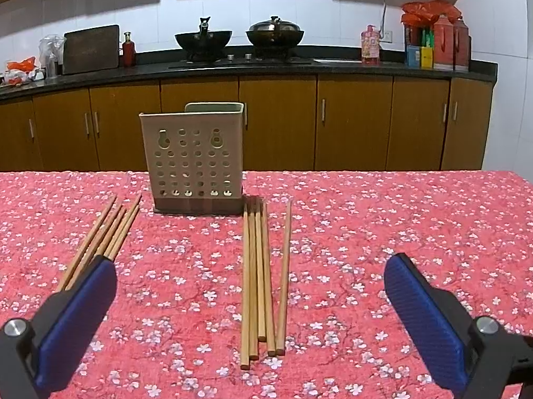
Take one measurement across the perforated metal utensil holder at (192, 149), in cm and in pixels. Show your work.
Real size: about 12.9 cm
Edge pixels: (146, 158), (241, 158)
Size in pixels = 241 - 146 = 95 px
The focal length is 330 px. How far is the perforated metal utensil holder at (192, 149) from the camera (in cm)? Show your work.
Depth = focal length * real size / size in pixels = 330 * 12.9 / 95 = 44.8 cm
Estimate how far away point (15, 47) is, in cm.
183.9
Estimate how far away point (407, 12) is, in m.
1.845
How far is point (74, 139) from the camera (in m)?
1.537
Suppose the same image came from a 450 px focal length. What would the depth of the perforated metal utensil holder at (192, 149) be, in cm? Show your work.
Depth = focal length * real size / size in pixels = 450 * 12.9 / 95 = 61.1 cm
